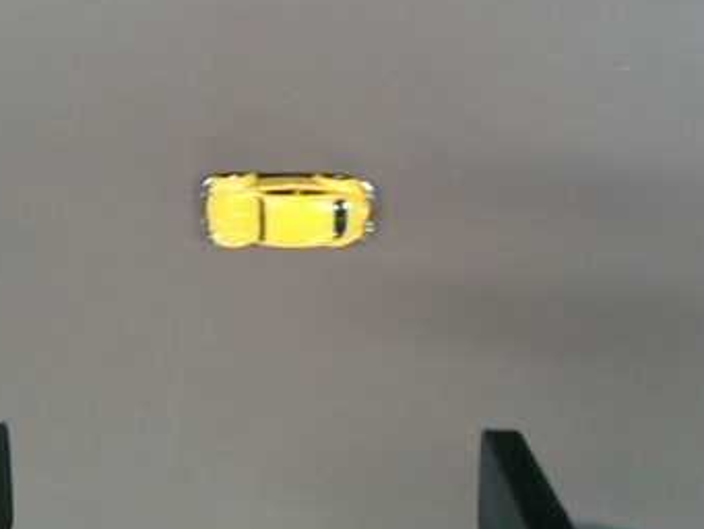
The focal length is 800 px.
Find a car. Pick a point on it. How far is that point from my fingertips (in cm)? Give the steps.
Where the fingertips would meet: at (251, 447), depth: about 16.4 cm
Car: at (290, 213), depth: about 49.9 cm
Ahead = object depth - fingertip depth = 49.9 - 16.4 = 33.5 cm
Right of the fingertips: about 0.2 cm
Down from the fingertips: about -2.4 cm
Straight-line distance = sqrt(ahead^2 + right^2 + down^2) = sqrt(33.5^2 + 0.2^2 + (-2.4)^2) = 33.6 cm
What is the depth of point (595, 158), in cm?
52.5
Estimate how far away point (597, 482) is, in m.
0.58
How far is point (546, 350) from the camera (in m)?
0.56
